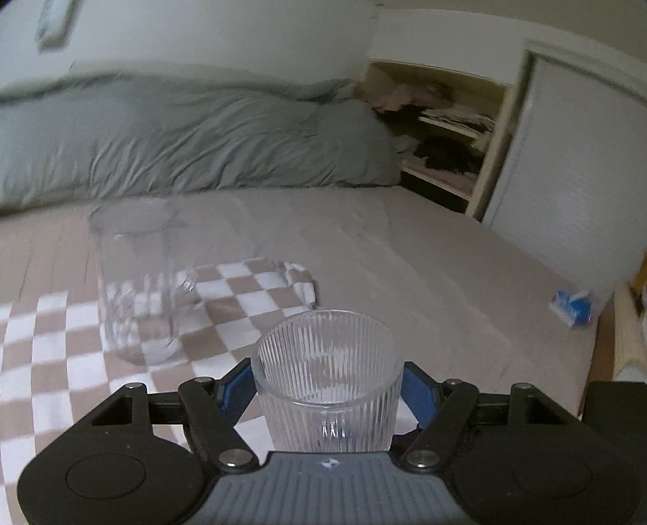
**Does the spot at pixel (x=67, y=299) appear closer to the camera than the spot at pixel (x=244, y=228) in this picture?**
yes

**The spot at pixel (x=297, y=113) and the spot at pixel (x=371, y=39): which one is nearer to the camera? Use a full sentence.**
In this photo, of the spot at pixel (x=297, y=113) and the spot at pixel (x=371, y=39), the one closer to the camera is the spot at pixel (x=297, y=113).

**Depth to the spot at pixel (x=161, y=86), please. Use a full sentence.**
The spot at pixel (x=161, y=86) lies at roughly 862 mm from the camera.

**Could you estimate how far the spot at pixel (x=550, y=327) is from the camera? Use a full sentence.**
The scene depth at the spot at pixel (x=550, y=327) is 577 mm.

**What is the distance between the camera and the spot at pixel (x=103, y=142)? Use a full sentence.**
The distance from the camera to the spot at pixel (x=103, y=142) is 646 mm.

